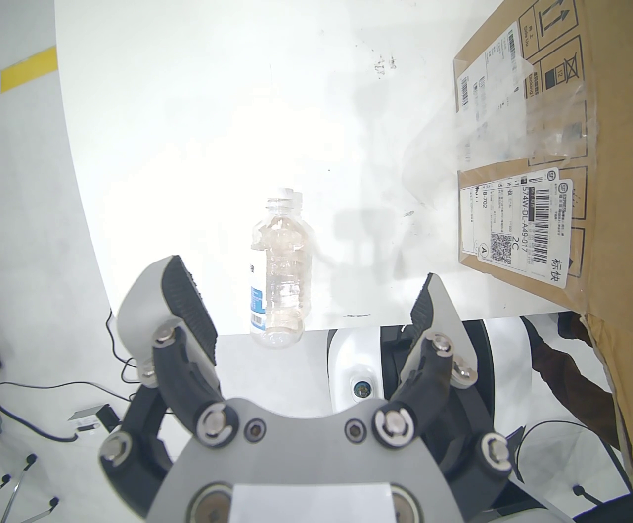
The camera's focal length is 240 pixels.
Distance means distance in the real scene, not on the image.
Query: How distant is the spot at pixel (344, 66) from the spot at pixel (176, 294)?
Result: 30.2 centimeters
Query: How distant is the spot at pixel (158, 200) from the spot at pixel (512, 331)?
Result: 85.0 centimeters
Query: How distant is the spot at pixel (168, 284) from the spot at pixel (504, 309)?
Result: 38.1 centimeters
Query: How far from the camera would you say the spot at pixel (168, 284) is?
Result: 9.6 centimeters
Query: Compute the depth of the spot at pixel (504, 309) in camera coordinates.
Result: 30.1 centimeters
Query: Camera-wise, the spot at pixel (176, 294) or the spot at pixel (344, 66), which is closer?
Result: the spot at pixel (176, 294)
